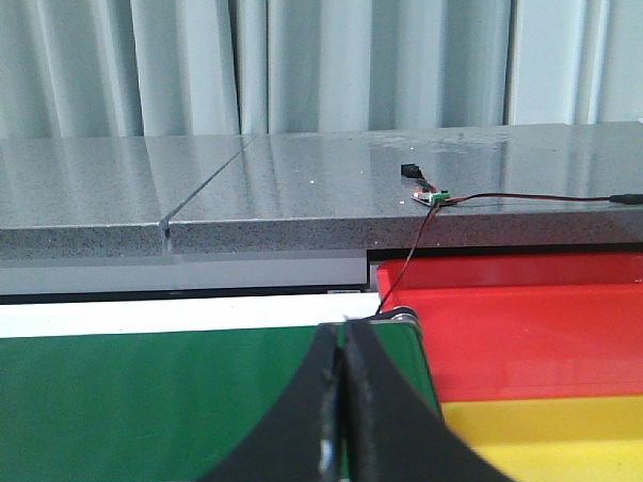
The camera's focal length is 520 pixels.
If the two vertical halves of the frame changed places, would the part of the yellow plastic tray near (600, 442) be found to the right of the centre line?

No.

If this photo were flipped left-to-right, on which side would the red tray near (519, 326) appear, right or left?

Left.

If a marble started at the yellow plastic tray near (600, 442) and rolled straight toward the right edge of the photo, would it cross the photo's centre line?

No.

